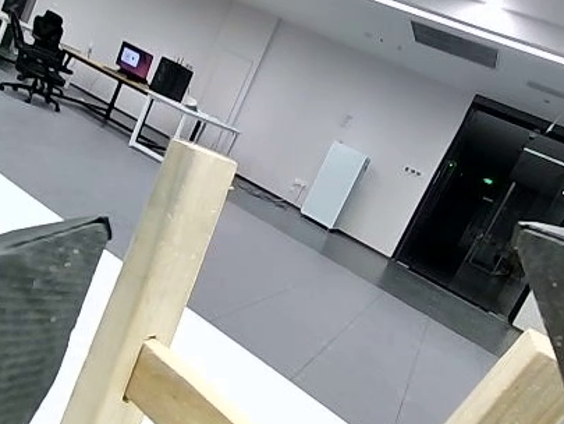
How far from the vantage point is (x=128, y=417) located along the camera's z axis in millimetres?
212

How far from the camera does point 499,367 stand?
145 mm

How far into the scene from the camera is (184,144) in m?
0.201

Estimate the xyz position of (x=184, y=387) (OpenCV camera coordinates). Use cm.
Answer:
(-4.2, 7.7, 19.1)

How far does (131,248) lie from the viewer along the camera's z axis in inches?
7.95

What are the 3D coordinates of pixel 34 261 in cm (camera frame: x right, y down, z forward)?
(-4.0, 0.8, 7.2)

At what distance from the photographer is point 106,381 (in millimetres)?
199

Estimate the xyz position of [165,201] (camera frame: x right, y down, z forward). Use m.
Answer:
(-0.053, -0.005, 0.199)

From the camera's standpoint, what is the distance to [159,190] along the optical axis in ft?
0.659

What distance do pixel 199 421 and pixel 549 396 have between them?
135 millimetres

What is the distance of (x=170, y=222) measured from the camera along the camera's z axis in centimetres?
19.9

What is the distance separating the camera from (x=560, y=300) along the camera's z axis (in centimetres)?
7.5

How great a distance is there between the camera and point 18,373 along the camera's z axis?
0.070 metres
